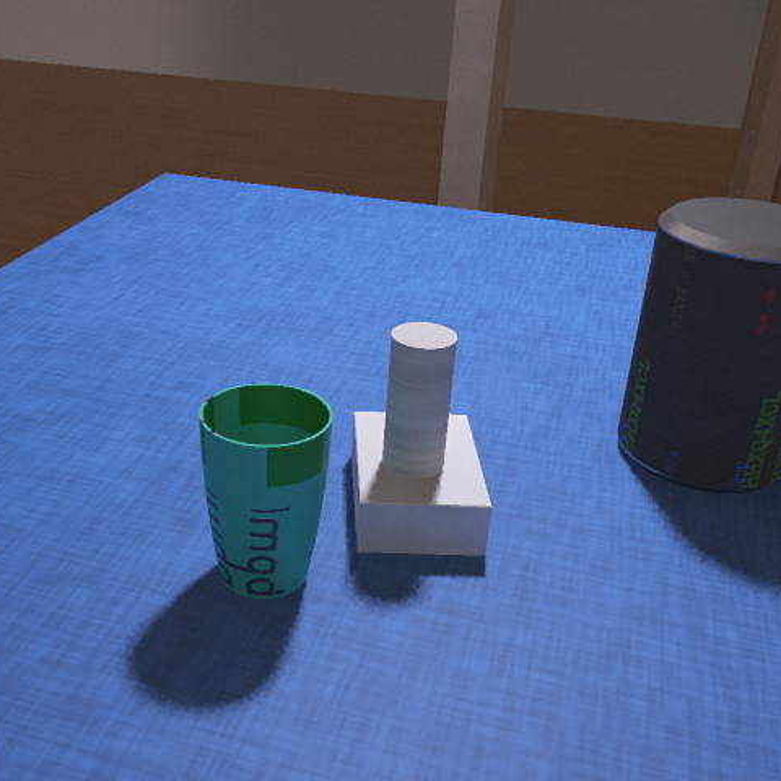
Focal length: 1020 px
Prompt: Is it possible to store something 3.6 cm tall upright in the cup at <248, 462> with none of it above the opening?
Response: Yes.

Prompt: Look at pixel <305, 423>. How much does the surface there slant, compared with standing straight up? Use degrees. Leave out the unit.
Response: 3

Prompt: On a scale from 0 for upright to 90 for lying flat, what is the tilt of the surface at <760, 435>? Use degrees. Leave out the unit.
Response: 0

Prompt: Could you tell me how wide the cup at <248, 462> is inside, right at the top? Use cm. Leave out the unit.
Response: 4.3

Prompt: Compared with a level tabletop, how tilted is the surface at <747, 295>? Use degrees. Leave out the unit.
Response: 90

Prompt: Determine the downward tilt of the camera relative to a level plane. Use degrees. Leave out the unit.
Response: 27

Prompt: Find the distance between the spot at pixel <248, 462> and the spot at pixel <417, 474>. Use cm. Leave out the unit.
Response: 9.0

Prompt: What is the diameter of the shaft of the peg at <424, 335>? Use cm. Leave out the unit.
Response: 2.5

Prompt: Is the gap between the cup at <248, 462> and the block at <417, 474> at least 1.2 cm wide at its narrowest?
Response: Yes.

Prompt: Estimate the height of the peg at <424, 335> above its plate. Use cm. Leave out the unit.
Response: 5.5

